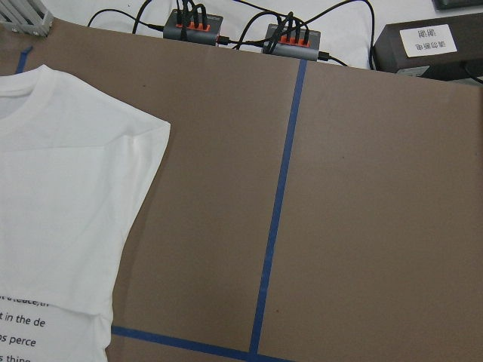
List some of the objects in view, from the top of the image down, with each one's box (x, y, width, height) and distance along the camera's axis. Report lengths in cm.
black plastic device: [163, 9, 60, 36]; 59.8 cm
black power adapter: [374, 13, 109, 68]; 54.3 cm
black plastic device: [263, 24, 58, 37]; 58.8 cm
white t-shirt: [0, 66, 170, 296]; 47.1 cm

